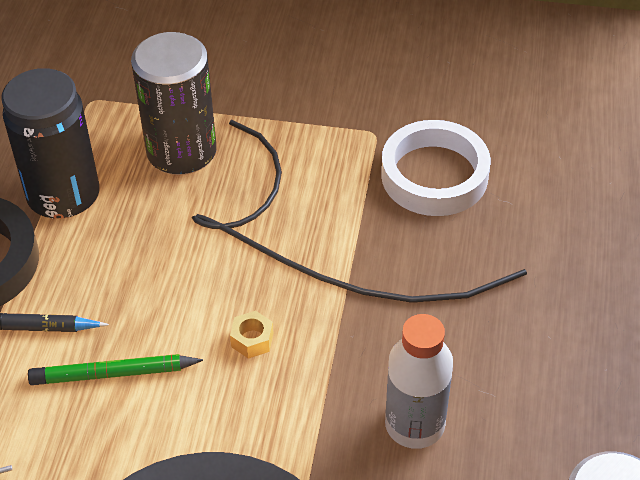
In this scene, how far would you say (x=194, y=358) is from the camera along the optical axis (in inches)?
40.07

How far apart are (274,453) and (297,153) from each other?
1.056ft

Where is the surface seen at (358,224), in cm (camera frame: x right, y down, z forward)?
(3.4, -1.4, 112.1)

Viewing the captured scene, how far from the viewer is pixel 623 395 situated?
1.005 meters

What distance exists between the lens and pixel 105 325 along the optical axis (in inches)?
41.04

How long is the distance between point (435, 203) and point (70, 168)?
32.1cm

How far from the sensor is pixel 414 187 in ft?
3.673

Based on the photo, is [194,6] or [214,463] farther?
[194,6]

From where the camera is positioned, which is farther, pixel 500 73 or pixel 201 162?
pixel 500 73

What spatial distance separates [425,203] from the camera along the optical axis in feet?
3.670

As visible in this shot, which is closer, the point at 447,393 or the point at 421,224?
the point at 447,393

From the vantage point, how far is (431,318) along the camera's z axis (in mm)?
903

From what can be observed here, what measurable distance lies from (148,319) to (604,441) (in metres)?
0.385

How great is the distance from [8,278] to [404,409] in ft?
1.174

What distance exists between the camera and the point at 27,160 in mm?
1067

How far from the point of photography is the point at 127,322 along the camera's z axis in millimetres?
1053

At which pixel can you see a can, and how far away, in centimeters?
[175,102], 108.6 centimeters

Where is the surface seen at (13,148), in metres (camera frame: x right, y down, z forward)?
(-0.262, -0.078, 1.071)
